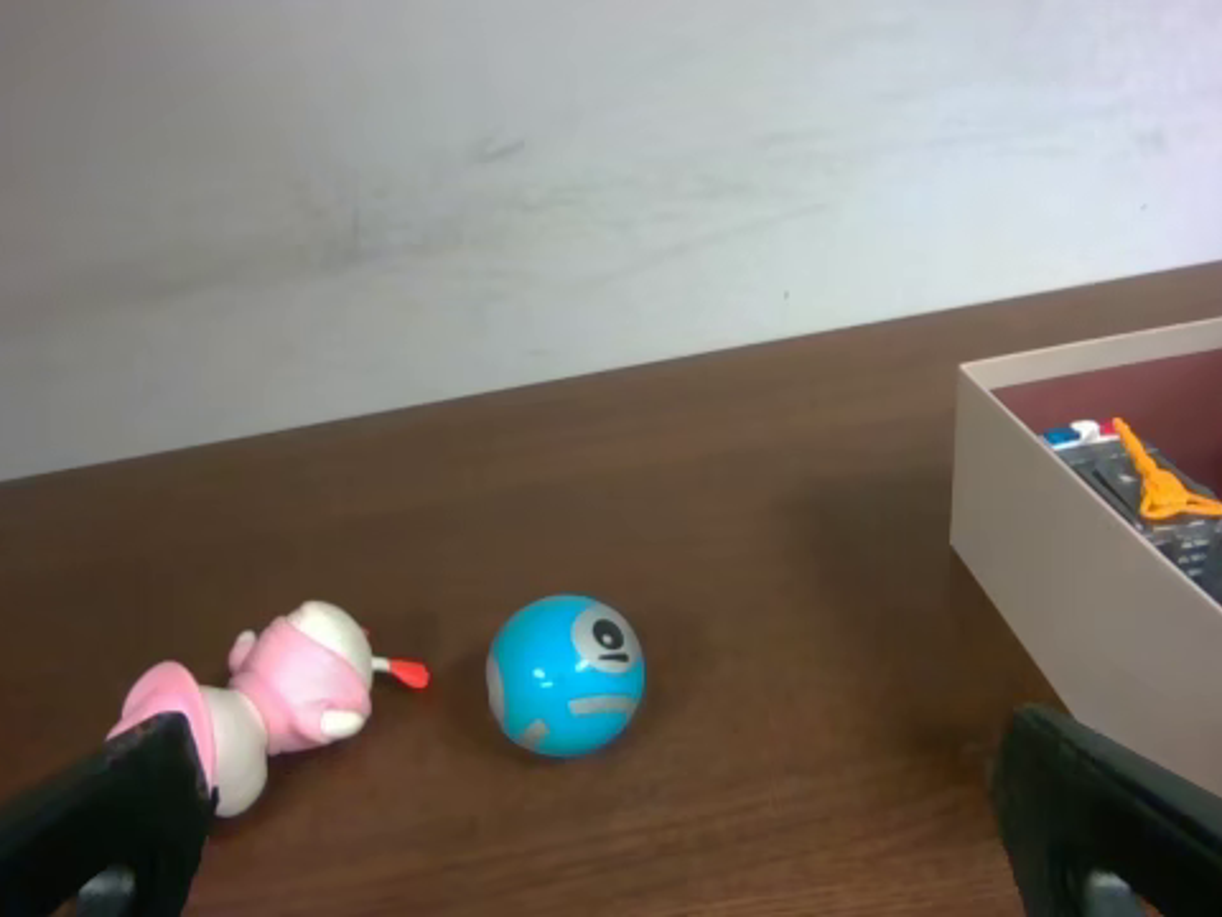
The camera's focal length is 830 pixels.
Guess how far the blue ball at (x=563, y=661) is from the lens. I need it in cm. 28.8 cm
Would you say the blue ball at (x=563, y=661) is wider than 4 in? no
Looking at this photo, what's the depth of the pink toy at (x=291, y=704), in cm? 32.0 cm
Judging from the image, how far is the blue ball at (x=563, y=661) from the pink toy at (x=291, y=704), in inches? 4.5 in
